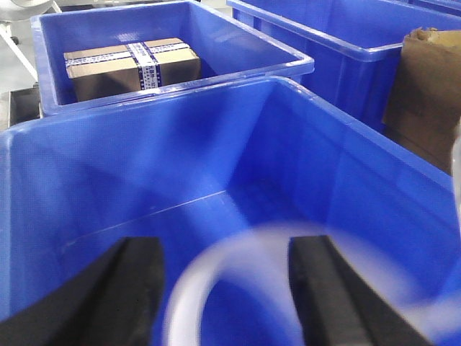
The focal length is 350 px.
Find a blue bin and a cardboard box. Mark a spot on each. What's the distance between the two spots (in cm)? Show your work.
Blue bin: at (234, 52), depth: about 67.5 cm
Cardboard box: at (106, 71), depth: about 63.8 cm
Gap in the image plane: about 23.5 cm
Depth gap = 67.5 - 63.8 = 3.7 cm
Straight-line distance = sqrt(gap in the image plane^2 + depth gap^2) = sqrt(23.5^2 + 3.7^2) = 23.8 cm
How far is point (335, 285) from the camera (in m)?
0.085
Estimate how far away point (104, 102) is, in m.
0.397
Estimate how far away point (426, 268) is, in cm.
31.1
